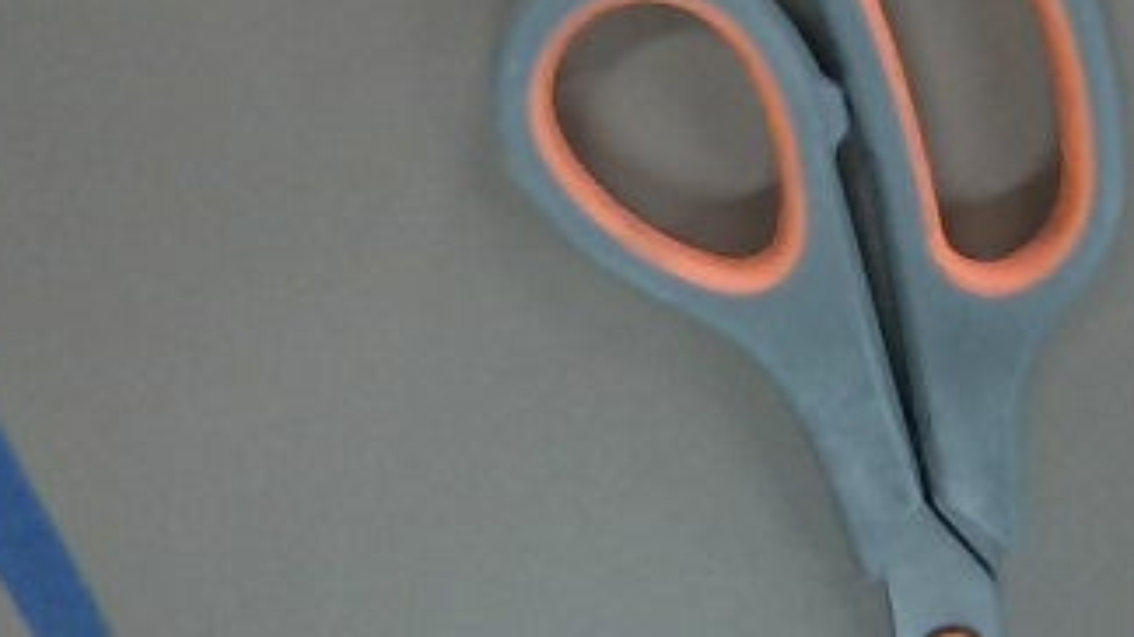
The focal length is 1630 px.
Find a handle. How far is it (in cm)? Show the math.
Location: (981, 313)
Endpoints: (876, 179), (1117, 118)
Apparent size = sqrt((1117 - 876)**2 + (179 - 118)**2) = 249 px
Real size ~ 3.4 cm
Distance from the camera = focal length * real size / apparent size = 1630 * 3.4 / 249 = 22.3 cm
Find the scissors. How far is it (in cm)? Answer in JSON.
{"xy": [925, 460], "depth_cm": 22.2}
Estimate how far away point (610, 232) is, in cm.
21.4
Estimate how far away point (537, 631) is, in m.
0.23
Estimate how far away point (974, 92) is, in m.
0.22
